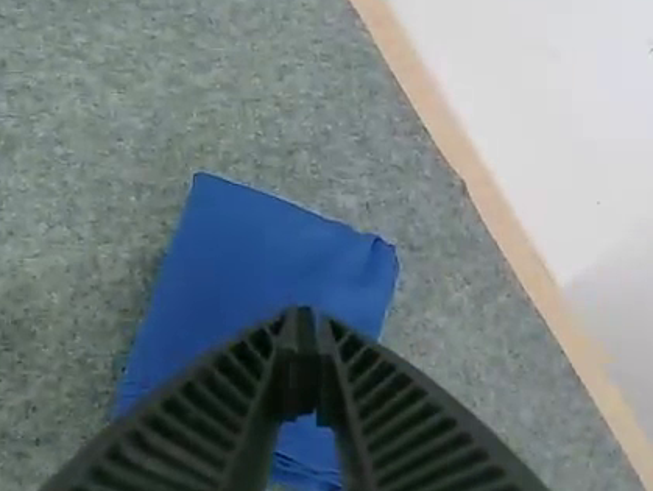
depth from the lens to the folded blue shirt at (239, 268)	0.409 metres.
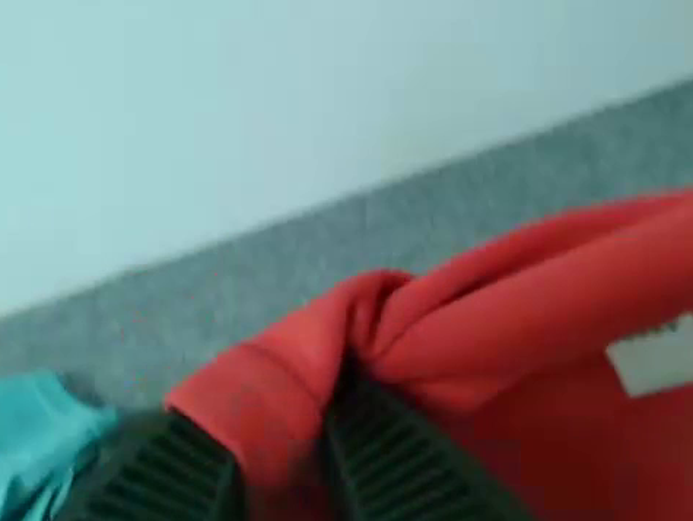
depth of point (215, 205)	0.566 metres.
